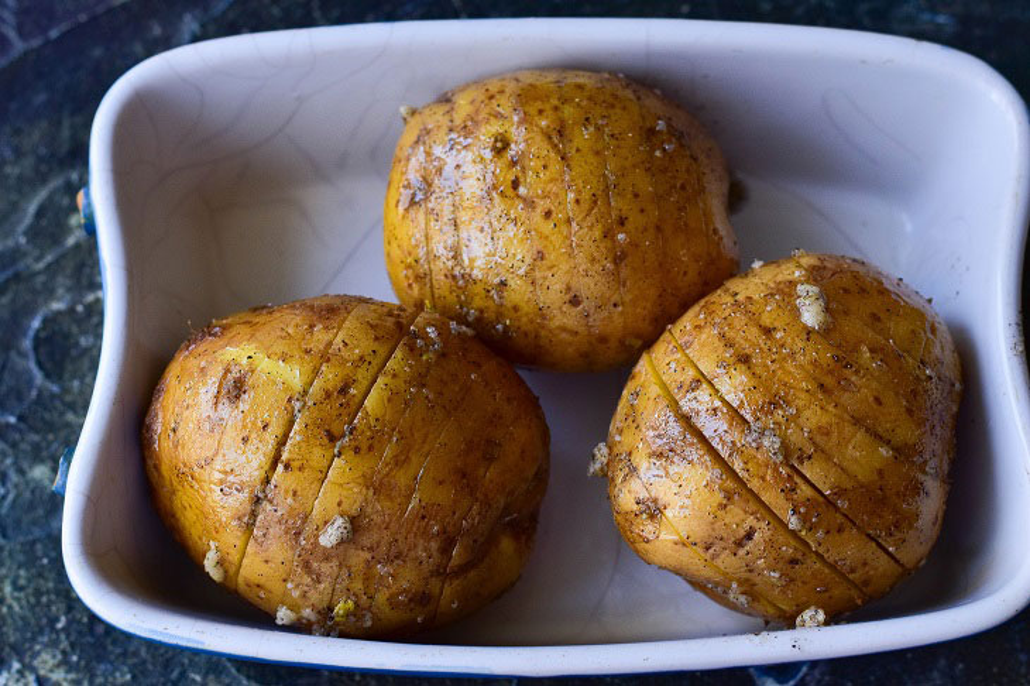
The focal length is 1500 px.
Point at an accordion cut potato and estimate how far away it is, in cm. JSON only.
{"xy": [347, 463], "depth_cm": 33.0}
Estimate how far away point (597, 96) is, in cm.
36.1
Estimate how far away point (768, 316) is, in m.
0.339
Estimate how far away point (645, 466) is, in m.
0.339
